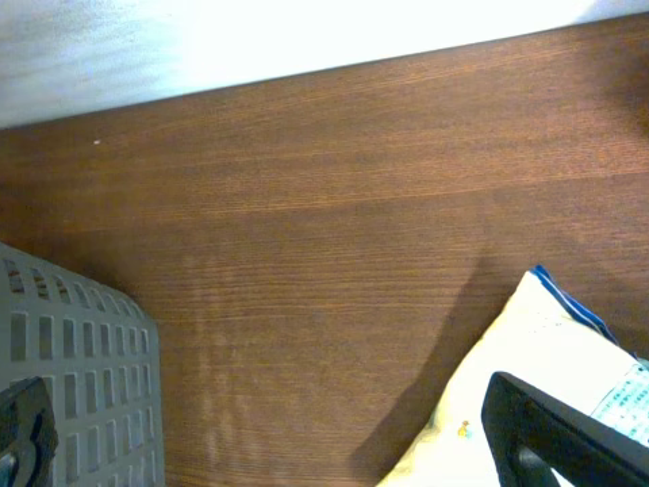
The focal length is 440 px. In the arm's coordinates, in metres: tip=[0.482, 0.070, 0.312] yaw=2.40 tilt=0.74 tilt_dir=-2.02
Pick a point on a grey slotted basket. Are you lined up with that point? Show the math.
Grey slotted basket: at (45, 325)
Going straight down, the gripper lands at: (360, 365)
Offset right in the image ~ -0.196 m
Offset up in the image ~ 0.027 m
Image right, in the arm's axes = (cos(yaw), sin(yaw)) = (cos(2.40), sin(2.40)) = (-0.737, 0.675)
Image up, in the arm's axes = (-sin(yaw), cos(yaw)) = (-0.675, -0.737)
Move = offset right * image right + offset up * image up = -0.196 * (-0.737, 0.675) + 0.027 * (-0.675, -0.737) = (0.126, -0.152) m
Goal = tip + move = (0.482, 0.070) + (0.126, -0.152) = (0.608, -0.082) m
Distance to move = sqrt(0.126**2 + (-0.152)**2) = 0.197 m
Lined up (within 0.02 m)? 0.197 >= 0.02, so no
